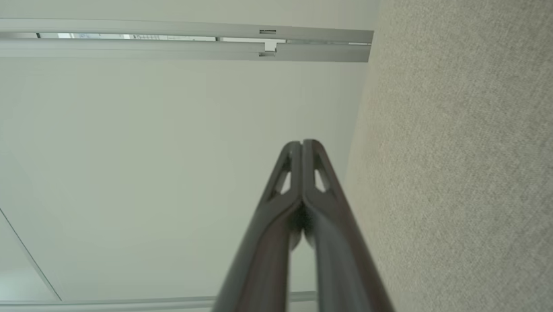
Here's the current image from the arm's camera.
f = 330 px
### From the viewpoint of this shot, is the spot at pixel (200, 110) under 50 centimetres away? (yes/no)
no

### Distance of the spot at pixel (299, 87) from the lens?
76.2 centimetres

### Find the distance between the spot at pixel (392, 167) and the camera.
31.3 centimetres

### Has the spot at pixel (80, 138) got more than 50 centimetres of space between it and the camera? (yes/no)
yes

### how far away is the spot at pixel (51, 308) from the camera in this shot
122.2 centimetres

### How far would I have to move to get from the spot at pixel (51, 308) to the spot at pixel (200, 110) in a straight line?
99.1 centimetres

